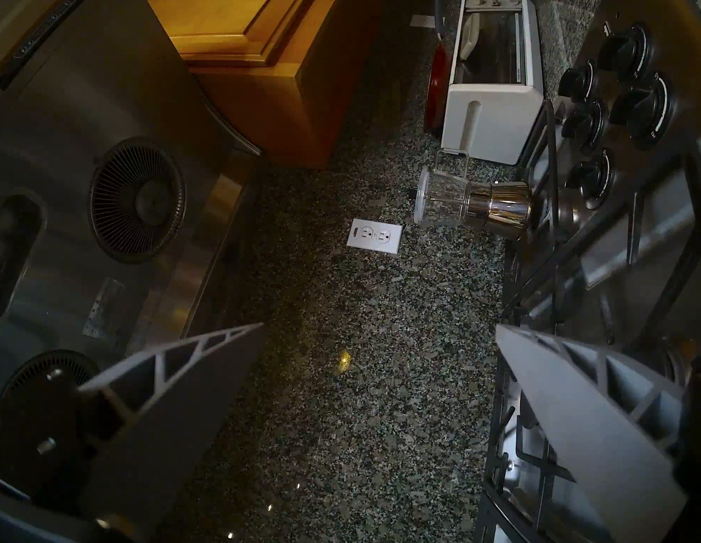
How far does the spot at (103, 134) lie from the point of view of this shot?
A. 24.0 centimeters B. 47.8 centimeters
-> B.
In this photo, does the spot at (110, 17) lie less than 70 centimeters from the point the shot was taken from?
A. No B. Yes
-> B.
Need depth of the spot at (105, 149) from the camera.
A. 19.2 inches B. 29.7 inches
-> A.
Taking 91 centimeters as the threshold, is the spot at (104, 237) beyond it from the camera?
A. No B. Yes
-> A.
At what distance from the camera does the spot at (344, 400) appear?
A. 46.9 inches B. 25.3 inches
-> B.
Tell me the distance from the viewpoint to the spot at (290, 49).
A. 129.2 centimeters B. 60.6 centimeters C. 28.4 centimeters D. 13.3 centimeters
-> B.
